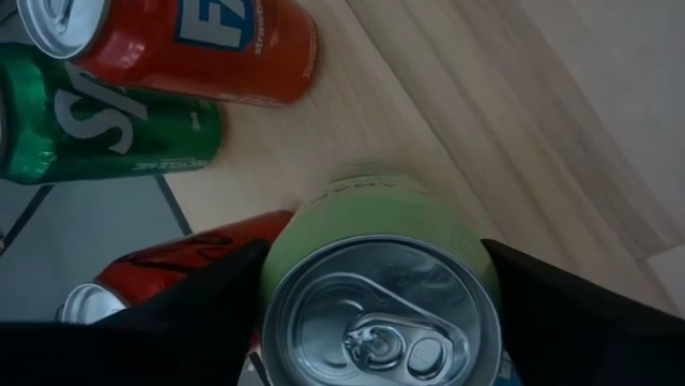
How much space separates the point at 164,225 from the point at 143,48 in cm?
180.2

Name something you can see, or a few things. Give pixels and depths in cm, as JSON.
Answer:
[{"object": "green can", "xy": [119, 140], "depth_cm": 17.6}, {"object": "light-green can", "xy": [380, 312], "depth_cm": 8.1}]

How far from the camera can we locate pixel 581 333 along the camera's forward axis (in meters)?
0.07

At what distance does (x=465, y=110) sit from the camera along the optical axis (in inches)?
8.58

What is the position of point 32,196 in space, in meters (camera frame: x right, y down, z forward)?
(-2.065, 0.001, 2.270)

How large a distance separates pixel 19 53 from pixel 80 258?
248.6cm

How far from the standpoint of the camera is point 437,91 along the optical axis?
0.22 m

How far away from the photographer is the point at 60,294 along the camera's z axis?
2.25 m

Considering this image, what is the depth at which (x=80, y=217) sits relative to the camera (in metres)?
2.04

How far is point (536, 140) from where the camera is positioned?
203mm

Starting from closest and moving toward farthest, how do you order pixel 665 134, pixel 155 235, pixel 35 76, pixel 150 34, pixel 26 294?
pixel 150 34
pixel 35 76
pixel 665 134
pixel 155 235
pixel 26 294

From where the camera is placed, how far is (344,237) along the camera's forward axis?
0.257 ft

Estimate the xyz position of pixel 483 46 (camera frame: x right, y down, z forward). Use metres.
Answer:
(0.084, -0.091, 0.209)

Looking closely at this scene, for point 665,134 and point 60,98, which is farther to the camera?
point 665,134

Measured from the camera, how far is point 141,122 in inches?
7.23

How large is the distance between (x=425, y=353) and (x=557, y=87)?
0.18 m

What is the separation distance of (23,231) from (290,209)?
308.8 centimetres

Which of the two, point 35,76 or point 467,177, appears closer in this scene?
point 35,76
